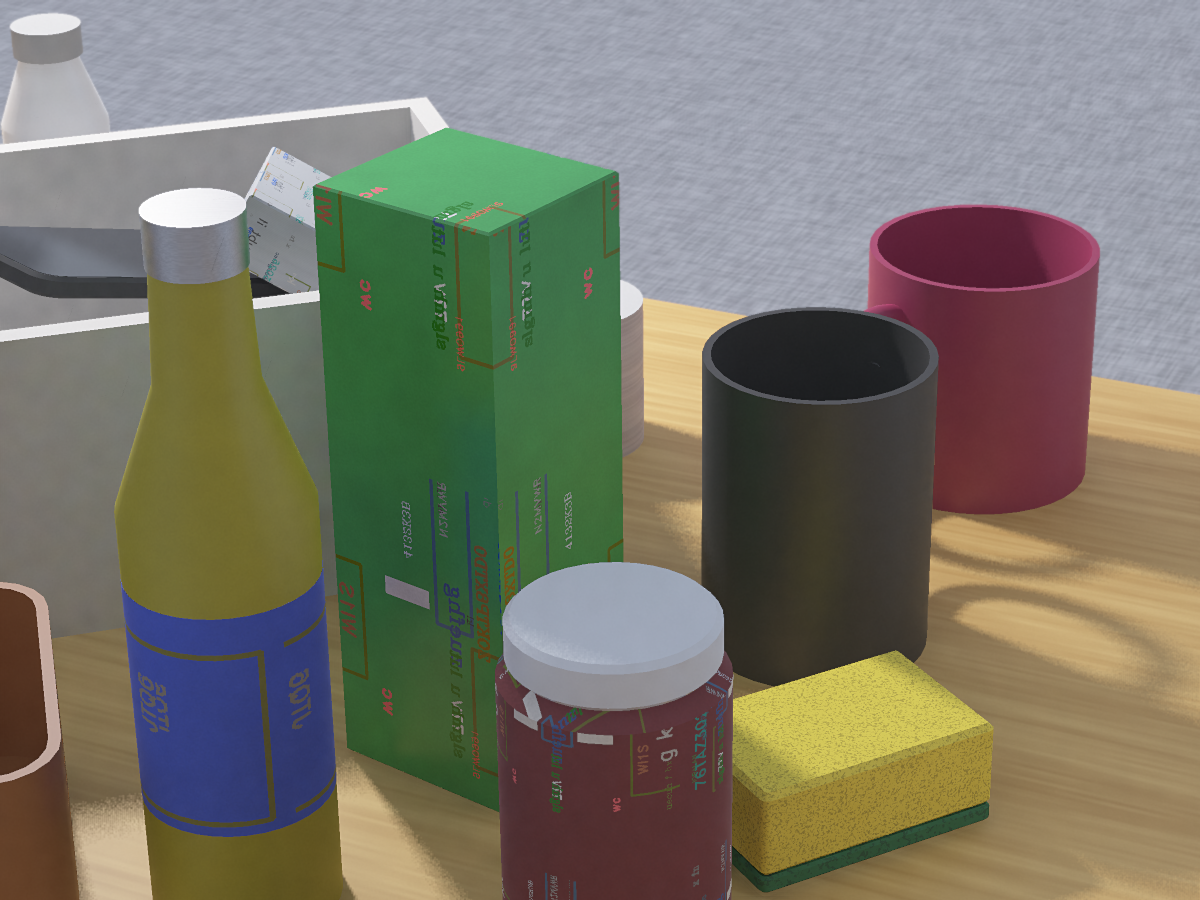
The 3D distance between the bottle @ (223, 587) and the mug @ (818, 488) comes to 238 millimeters.
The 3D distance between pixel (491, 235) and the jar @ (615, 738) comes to 158 millimeters.
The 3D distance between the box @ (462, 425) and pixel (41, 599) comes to 159 millimeters.
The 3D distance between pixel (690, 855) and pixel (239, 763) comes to 138 millimeters.
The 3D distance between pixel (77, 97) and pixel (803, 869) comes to 528 millimeters.
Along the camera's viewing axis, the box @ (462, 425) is 892 millimeters out.
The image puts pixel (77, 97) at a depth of 1246 millimeters.
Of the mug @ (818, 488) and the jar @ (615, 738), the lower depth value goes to the jar.
